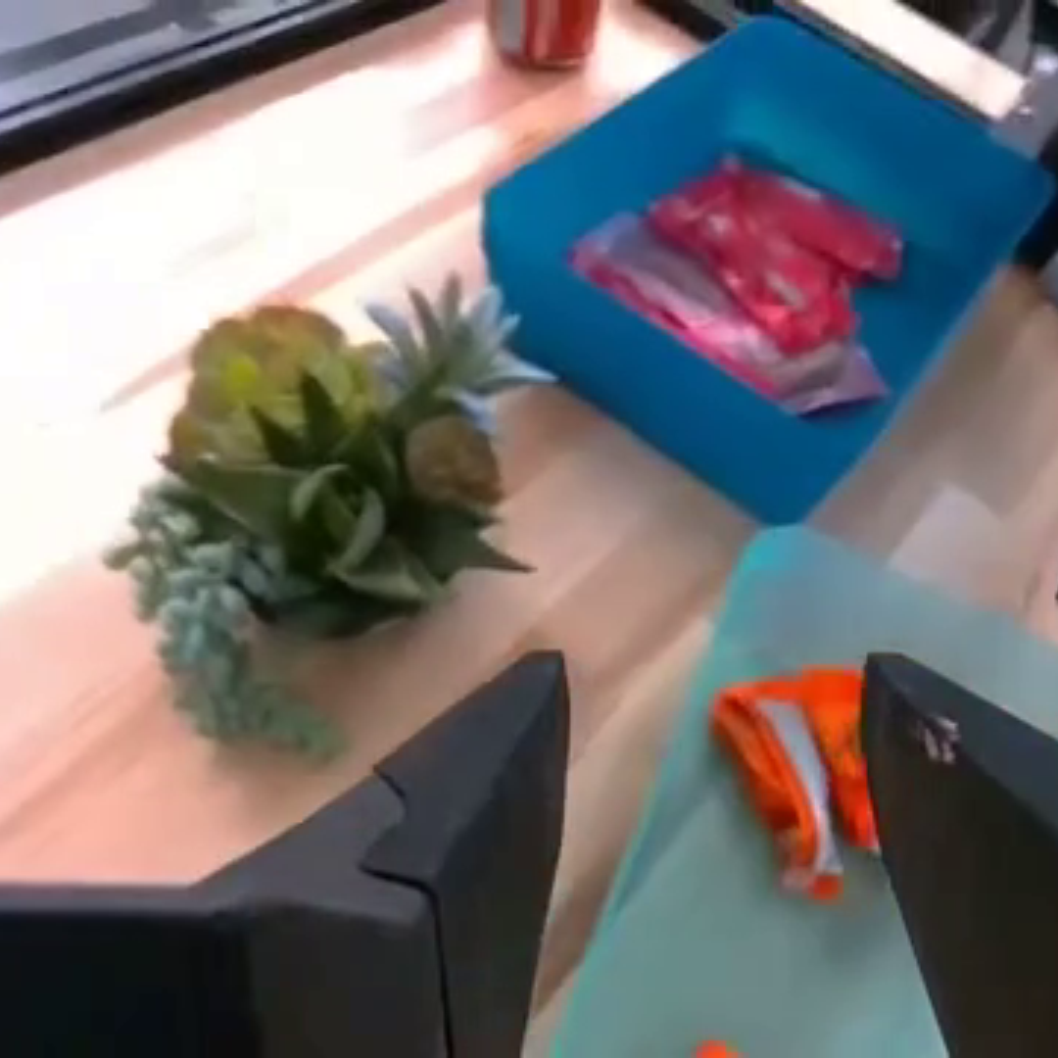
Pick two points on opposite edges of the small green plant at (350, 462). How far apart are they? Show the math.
Actual size ≈ 14.6 cm
Edges: (159, 637), (509, 318)
Size in pixels = √((509 − 159)² + (637 − 318)²) = 474 px
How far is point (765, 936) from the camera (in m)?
0.31
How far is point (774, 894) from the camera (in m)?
0.32
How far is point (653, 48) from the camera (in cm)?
59.5
